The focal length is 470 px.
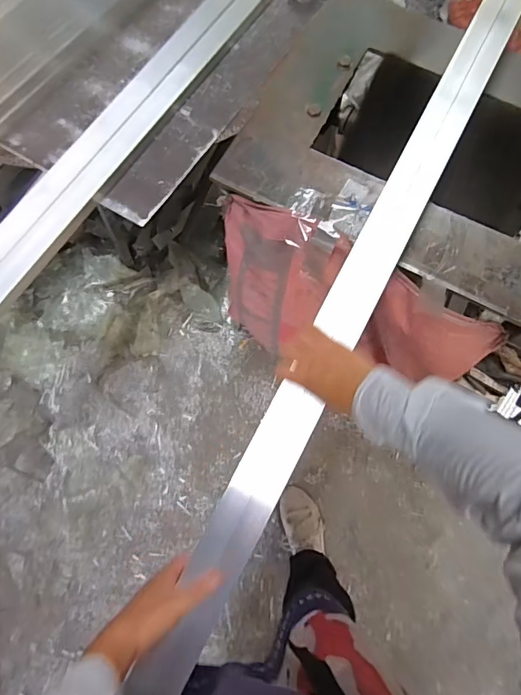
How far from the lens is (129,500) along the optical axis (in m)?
1.26

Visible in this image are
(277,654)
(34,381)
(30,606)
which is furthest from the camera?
(34,381)

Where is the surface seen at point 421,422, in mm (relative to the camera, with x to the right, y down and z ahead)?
(141, 64, 410)

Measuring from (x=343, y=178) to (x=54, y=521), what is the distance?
110.0cm

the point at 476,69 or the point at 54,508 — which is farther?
the point at 54,508

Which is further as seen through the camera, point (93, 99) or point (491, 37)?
point (93, 99)

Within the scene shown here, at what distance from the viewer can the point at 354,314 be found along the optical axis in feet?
1.92

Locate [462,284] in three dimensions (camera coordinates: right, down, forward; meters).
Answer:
(0.290, -0.091, 0.649)

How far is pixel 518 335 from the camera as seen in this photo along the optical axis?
0.71m

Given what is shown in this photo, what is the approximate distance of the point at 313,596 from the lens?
77.2cm

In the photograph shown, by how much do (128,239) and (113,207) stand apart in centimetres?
45.0

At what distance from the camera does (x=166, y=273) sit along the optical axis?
1.33 m

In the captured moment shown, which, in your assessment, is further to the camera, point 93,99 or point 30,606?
point 30,606

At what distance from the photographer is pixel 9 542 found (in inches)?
49.09

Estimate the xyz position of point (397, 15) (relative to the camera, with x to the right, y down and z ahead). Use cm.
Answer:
(24.8, -60.0, 78.0)

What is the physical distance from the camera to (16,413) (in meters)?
1.30

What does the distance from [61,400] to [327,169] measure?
0.98 meters

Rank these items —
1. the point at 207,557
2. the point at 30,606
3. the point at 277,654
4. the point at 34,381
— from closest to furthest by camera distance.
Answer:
the point at 207,557, the point at 277,654, the point at 30,606, the point at 34,381

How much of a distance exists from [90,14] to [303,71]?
0.49 meters

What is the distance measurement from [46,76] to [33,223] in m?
0.32

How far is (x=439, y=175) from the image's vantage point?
0.60 metres

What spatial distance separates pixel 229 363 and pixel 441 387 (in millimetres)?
953

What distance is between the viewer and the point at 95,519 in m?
1.25
